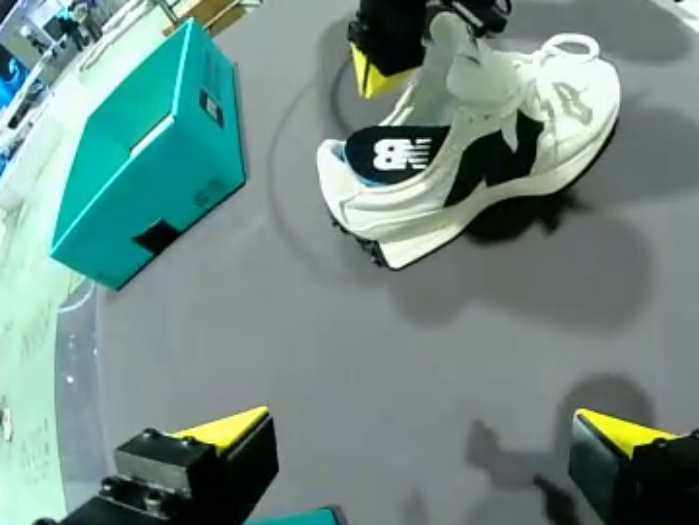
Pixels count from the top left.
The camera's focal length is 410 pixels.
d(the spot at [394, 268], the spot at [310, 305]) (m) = 0.092
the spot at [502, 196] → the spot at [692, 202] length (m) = 0.175
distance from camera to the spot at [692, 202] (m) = 0.257
